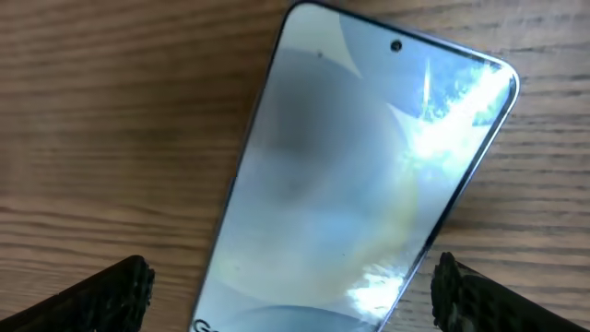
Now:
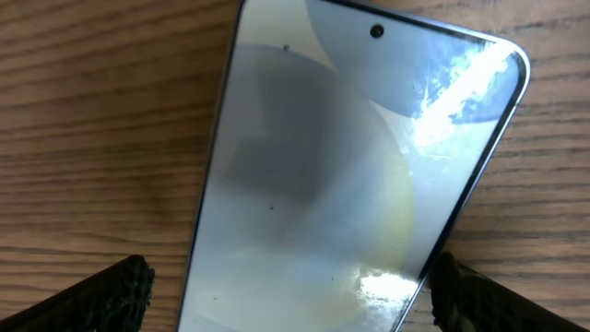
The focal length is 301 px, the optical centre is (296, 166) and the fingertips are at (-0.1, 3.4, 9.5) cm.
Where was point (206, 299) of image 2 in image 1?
[229, 268]
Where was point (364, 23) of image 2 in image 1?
[386, 39]
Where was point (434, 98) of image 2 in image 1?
[440, 104]
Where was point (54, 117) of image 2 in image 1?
[110, 101]
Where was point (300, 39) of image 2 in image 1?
[332, 48]
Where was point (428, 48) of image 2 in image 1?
[437, 63]
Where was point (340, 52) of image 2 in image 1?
[364, 61]
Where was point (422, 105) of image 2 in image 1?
[429, 109]
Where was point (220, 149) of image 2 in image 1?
[255, 136]
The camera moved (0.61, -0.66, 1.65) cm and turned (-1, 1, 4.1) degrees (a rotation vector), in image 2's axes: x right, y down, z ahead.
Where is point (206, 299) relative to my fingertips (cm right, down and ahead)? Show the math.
Match in image 1: (229, 268)
Lens distortion: small
Corrected for the turn = (229, 268) rotated by (1, -1, -4.1) degrees = (231, 267)
Shift in y = 267 - 299 = -32 px
Pixels from centre = 267 - 166 = 101 px
Depth = (focal length × move down - pixels from centre × move ahead) / shift = (301 × (-0.66) - 101 × 1.65) / (-32) = (-198.66 - 166.65) / (-32) = -365.31 / (-32) = 11.4 cm
Right of the camera = (x - centre x) × depth / focal length = (206 - 296) × 11.4 / 301 = -3.4 cm
Down from the camera = (y - centre y) × depth / focal length = (299 - 166) × 11.4 / 301 = 5.0 cm
Offset = (right, down, depth) - fingertips = (-3.4, 5.0, 11.4) - (-0.1, 3.4, 9.5) = (-3.3, 1.6, 1.9) cm
Would the fingertips close on that exact spot? no
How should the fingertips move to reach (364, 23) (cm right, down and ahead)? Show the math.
Match in image 1: (386, 39)
Lens distortion: small
Corrected for the turn = (386, 39) rotated by (1, -1, -4.1) degrees = (371, 27)
Shift in x = 371 - 364 = 7 px, too small to triangulate
Depth ≈ 7.8 cm
Right of the camera = (x - centre x) × depth / focal length = (364 - 296) × 7.8 / 301 = 1.8 cm
Down from the camera = (y - centre y) × depth / focal length = (23 - 166) × 7.8 / 301 = -3.7 cm
Offset = (right, down, depth) - fingertips = (1.8, -3.7, 7.8) - (-0.1, 3.4, 9.5) = (1.9, -7.1, -1.7) cm
Would the fingertips close on that exact spot? no
